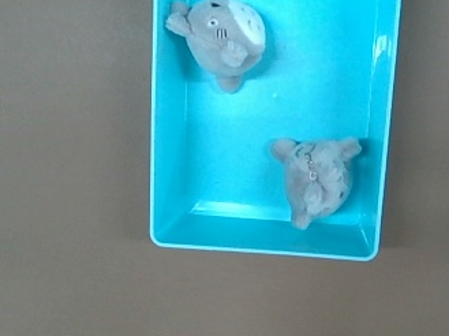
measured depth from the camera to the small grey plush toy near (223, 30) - 21.3 in.
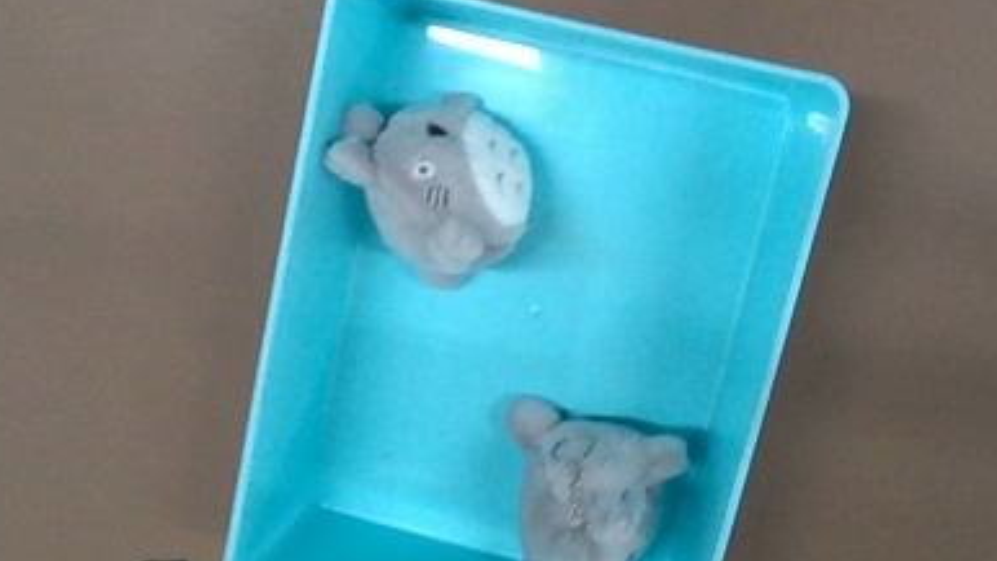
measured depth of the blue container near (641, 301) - 22.5 in.
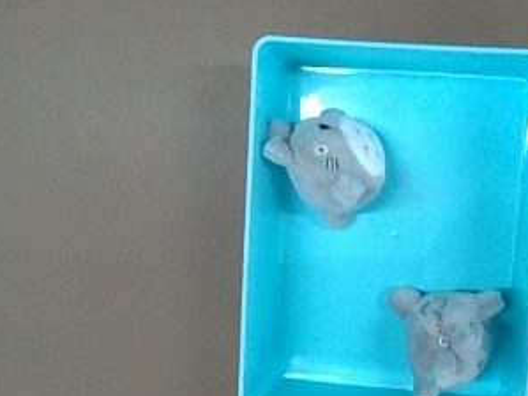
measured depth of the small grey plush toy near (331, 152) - 22.2 in.
